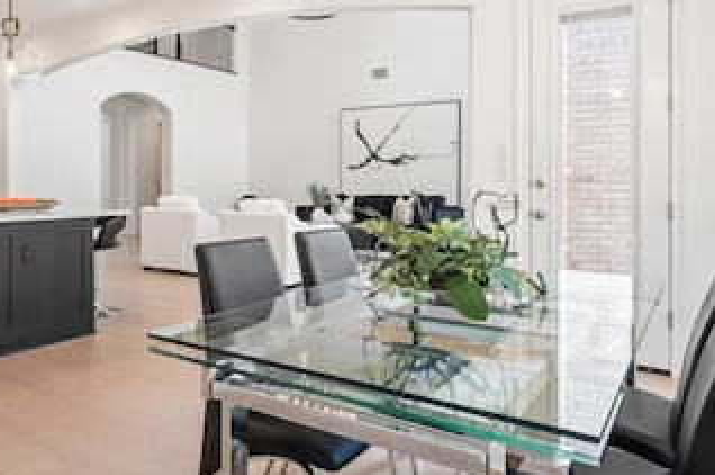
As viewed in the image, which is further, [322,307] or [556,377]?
[322,307]

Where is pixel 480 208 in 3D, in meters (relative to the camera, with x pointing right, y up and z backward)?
(0.84, 0.22, -4.29)

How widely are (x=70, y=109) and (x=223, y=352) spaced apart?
8.04 metres

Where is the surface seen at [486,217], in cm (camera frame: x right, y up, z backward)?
(88, 16, -428)

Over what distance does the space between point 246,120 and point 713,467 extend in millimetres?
10707

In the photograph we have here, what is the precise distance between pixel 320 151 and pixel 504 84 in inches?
253

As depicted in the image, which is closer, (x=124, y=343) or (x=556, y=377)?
(x=556, y=377)

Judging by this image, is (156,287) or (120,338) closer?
(120,338)

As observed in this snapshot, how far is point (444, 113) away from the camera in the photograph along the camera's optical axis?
30.3 feet

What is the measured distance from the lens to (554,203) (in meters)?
3.92

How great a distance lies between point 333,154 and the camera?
398 inches

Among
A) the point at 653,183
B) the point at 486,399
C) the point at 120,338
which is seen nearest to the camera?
the point at 486,399

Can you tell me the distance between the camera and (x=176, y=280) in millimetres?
6872

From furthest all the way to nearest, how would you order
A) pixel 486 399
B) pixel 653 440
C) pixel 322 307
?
pixel 322 307
pixel 653 440
pixel 486 399

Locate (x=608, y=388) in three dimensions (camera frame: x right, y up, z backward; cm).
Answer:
(53, -31, -136)

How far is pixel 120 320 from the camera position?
16.2 ft

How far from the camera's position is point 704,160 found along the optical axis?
3513mm

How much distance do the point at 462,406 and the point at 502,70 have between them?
3262 mm

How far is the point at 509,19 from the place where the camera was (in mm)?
3989

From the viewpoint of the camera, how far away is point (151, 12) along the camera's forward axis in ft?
19.2

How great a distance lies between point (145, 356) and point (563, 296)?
105 inches

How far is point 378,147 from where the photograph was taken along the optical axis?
9.66 m

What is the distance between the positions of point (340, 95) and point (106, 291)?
537 cm
